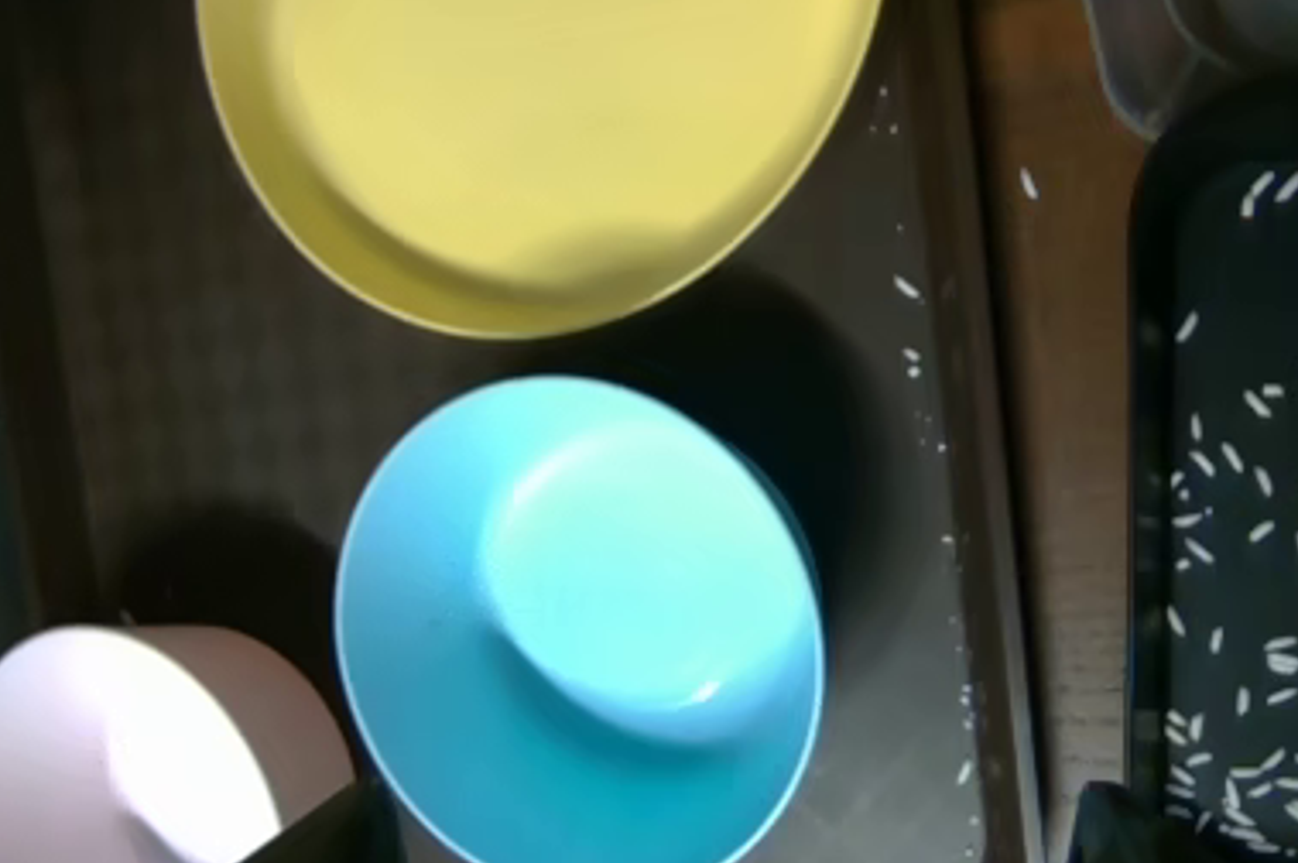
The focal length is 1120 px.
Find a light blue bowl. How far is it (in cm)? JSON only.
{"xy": [577, 590], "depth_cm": 29.3}
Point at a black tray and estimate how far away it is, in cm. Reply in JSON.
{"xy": [210, 392], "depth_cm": 32.8}
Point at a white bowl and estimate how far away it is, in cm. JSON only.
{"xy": [152, 748], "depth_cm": 34.4}
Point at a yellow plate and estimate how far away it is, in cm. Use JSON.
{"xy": [532, 46], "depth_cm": 27.8}
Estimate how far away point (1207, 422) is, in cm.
24.2
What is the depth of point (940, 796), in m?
0.268
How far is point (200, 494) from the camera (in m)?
0.333
